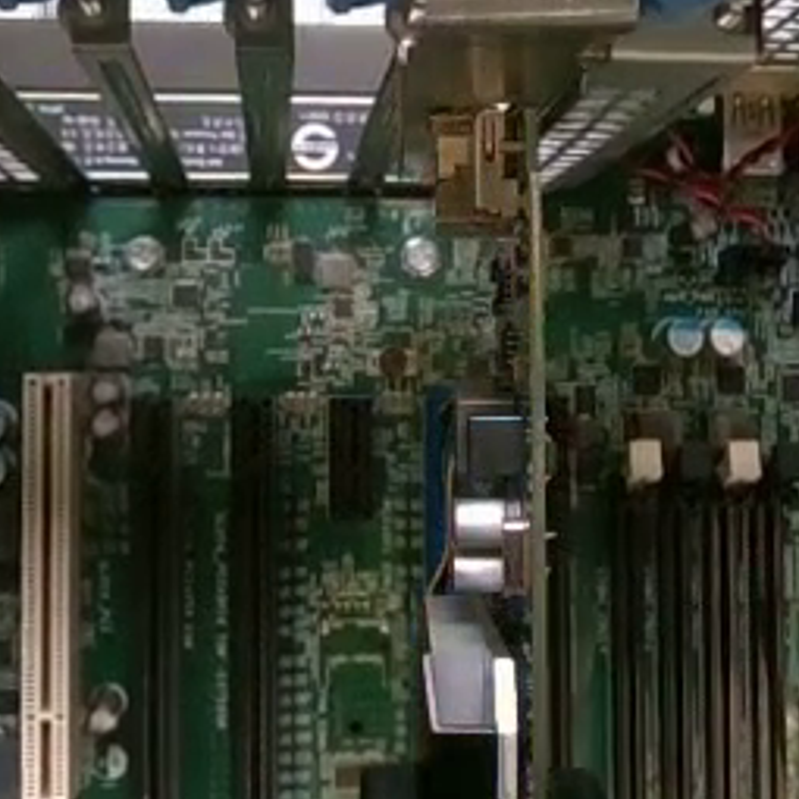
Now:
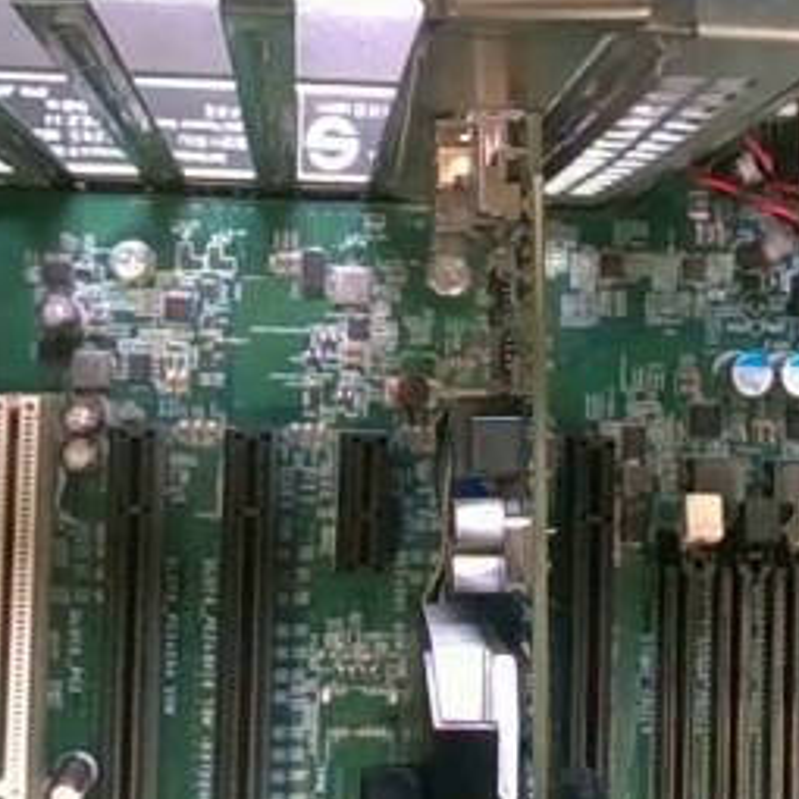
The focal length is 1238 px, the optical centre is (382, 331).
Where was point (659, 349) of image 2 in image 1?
[605, 318]
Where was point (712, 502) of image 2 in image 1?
[653, 446]
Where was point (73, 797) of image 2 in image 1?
[108, 721]
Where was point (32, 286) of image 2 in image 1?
[57, 279]
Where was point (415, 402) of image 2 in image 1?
[395, 371]
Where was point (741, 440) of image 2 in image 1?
[678, 395]
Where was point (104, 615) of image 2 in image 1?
[131, 564]
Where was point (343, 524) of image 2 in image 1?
[335, 478]
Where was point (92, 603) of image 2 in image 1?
[119, 554]
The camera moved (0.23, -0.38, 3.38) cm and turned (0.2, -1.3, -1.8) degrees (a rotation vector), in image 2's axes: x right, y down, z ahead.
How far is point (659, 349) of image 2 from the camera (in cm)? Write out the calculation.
Same point in image 1: (605, 318)
Lens distortion: small
With the camera's turn undone = (605, 318) rotated by (-0.2, 1.3, 1.8) degrees = (634, 330)
Disparity in x = 634 - 659 = -25 px
Pixels from centre = 634 - 382 = 252 px
Depth = (focal length * move right - pixels from centre * move ahead) / disparity = (1238 * 0.23 - 252 * 3.38) / (-25) = (284.74 - 851.76) / (-25) = -567.02 / (-25) = 22.7 cm
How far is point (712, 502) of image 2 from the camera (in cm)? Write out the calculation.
Same point in image 1: (653, 446)
Lens distortion: small
With the camera's turn undone = (653, 446) rotated by (-0.2, 1.3, 1.8) degrees = (679, 460)
Disparity in y = 460 - 502 = -42 px
Pixels from centre = 460 - 331 = 129 px
Depth = (focal length * move down - pixels from centre * move ahead) / disparity = (1238 * (-0.38) - 129 * 3.38) / (-42) = (-470.44 - 436.02) / (-42) = -906.46 / (-42) = 21.6 cm
